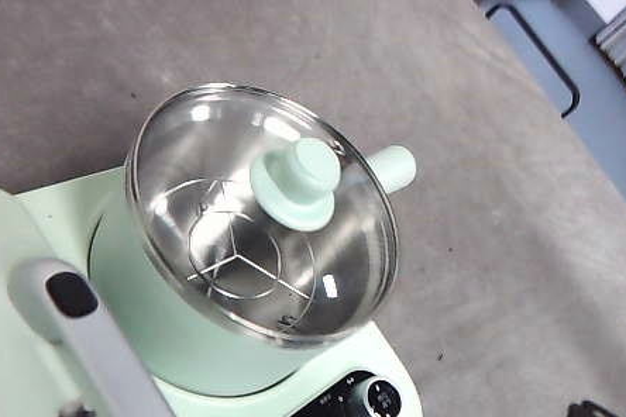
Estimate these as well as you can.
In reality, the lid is 15.2 cm wide.
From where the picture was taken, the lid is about 37.3 cm away.
